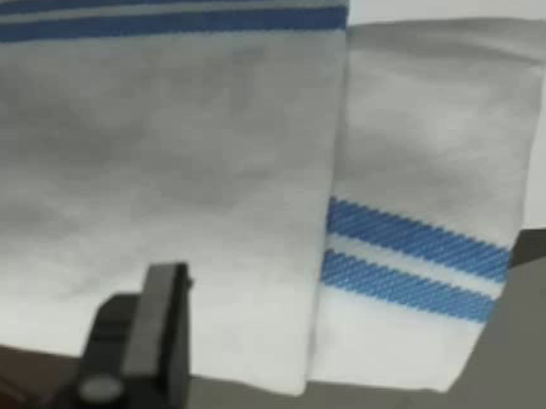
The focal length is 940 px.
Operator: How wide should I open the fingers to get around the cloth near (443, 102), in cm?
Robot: I'd put it at 5.1 cm.
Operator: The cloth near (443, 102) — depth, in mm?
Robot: Roughly 262 mm from the viewpoint.
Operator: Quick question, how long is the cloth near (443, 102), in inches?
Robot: Approximately 4.3 in.
